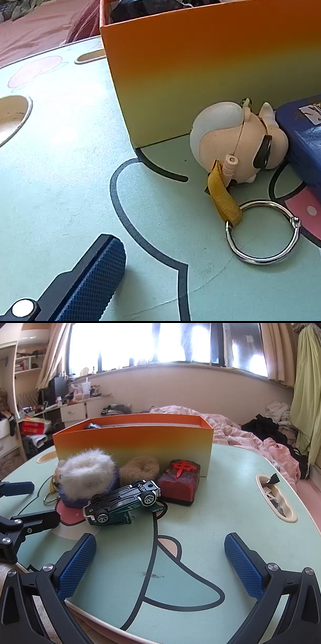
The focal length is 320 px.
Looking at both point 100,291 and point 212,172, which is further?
point 212,172

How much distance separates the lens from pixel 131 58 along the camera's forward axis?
0.134 meters

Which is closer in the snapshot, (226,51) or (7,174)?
(226,51)

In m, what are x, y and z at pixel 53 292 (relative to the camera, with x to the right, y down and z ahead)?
(-0.033, 0.037, 0.084)

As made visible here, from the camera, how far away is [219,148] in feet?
0.398

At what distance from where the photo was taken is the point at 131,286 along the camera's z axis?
114 mm

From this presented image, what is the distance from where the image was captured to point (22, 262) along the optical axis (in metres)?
0.131

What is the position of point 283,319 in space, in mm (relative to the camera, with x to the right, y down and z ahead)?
(37, 54, 92)

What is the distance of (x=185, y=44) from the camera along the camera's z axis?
133 mm

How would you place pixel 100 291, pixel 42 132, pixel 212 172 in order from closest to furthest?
pixel 100 291 < pixel 212 172 < pixel 42 132

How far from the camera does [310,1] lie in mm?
120

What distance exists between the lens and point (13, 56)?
83.7 centimetres

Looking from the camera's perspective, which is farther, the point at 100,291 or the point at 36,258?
the point at 36,258

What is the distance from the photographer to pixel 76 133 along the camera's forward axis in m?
0.190

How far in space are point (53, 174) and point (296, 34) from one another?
14.2 centimetres

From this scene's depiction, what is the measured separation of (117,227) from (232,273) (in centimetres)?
5.2

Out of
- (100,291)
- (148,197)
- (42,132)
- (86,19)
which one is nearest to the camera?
(100,291)

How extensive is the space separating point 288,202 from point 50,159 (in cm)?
13.0

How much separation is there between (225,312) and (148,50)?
10.6cm

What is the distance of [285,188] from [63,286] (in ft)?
0.320

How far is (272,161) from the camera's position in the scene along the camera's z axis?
0.125 metres

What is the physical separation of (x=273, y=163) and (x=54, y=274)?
0.103 m

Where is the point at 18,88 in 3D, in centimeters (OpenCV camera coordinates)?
(-13.1, -6.0, 26.1)
